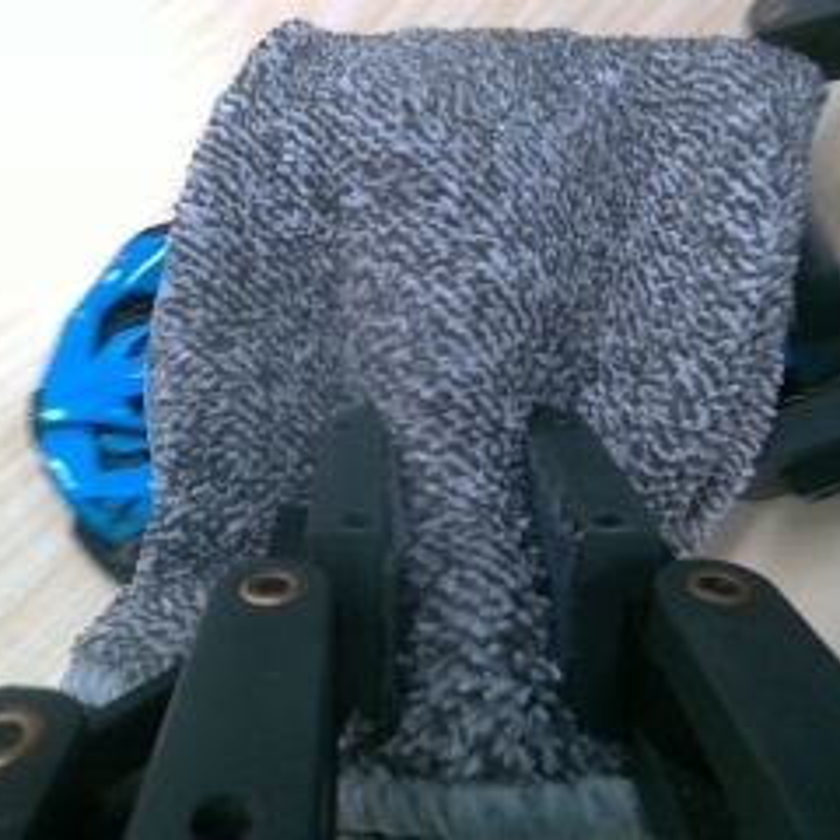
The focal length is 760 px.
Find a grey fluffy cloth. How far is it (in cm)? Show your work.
Position in the image: (488, 222)
Edges: (157, 341), (742, 481)
Size in the image = sqrt((742 - 157)**2 + (481 - 341)**2) = 602 px
Physical size ~ 8.2 cm
Depth = focal length * physical size / size in the image = 760 * 8.2 / 602 = 10.4 cm
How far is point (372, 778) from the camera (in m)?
0.08
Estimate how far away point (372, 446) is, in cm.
9.0
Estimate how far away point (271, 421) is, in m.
0.10
